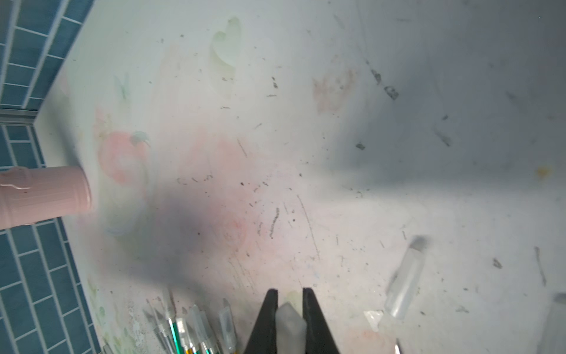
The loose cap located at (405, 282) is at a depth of 130 millimetres.
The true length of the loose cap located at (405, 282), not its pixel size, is 49 millimetres.
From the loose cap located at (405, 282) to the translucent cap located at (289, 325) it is 95 millimetres.
